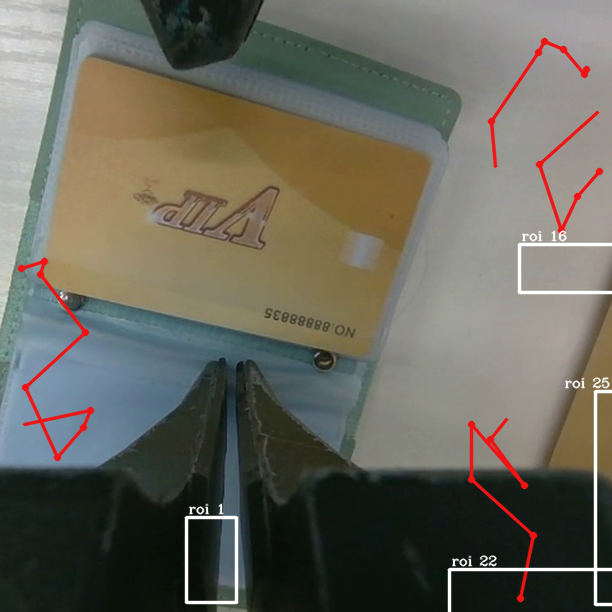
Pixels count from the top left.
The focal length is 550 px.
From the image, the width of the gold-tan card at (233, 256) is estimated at 5 cm.
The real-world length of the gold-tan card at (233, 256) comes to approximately 8 cm.
